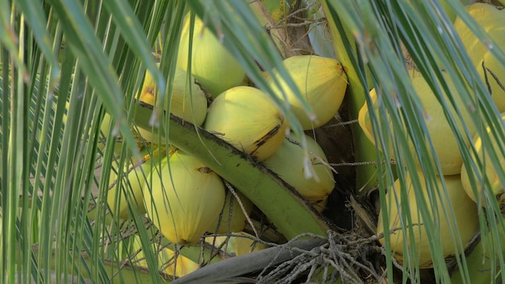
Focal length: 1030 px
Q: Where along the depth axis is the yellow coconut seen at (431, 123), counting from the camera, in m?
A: 2.32 meters
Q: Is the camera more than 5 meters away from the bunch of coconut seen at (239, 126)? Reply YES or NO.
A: NO
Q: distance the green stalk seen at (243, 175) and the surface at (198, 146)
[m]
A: 0.17 meters
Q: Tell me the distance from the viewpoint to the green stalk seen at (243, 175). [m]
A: 2.44 meters
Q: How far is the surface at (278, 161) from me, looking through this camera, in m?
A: 2.54 meters
